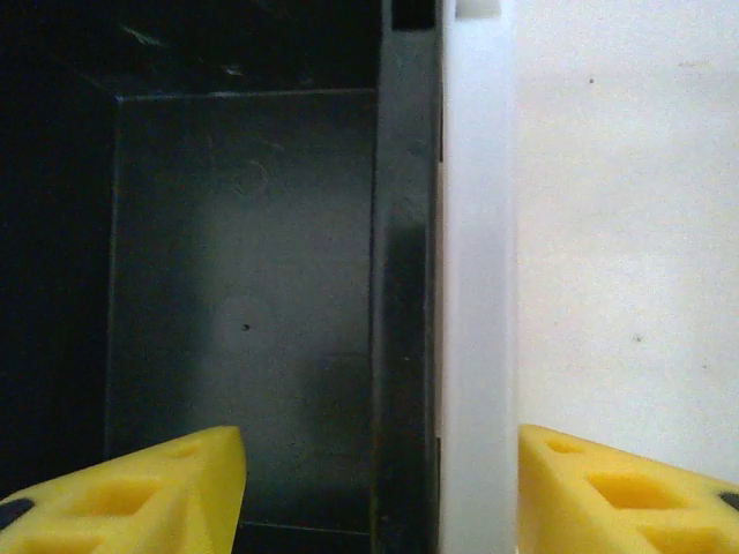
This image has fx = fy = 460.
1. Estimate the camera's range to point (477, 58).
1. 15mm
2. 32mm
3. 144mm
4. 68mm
4. 68mm
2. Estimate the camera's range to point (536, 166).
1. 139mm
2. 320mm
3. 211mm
1. 139mm
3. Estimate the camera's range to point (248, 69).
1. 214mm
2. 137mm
2. 137mm
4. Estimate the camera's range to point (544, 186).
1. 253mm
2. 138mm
2. 138mm
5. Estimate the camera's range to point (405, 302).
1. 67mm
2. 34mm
1. 67mm
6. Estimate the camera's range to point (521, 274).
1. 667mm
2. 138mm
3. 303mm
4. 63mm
2. 138mm
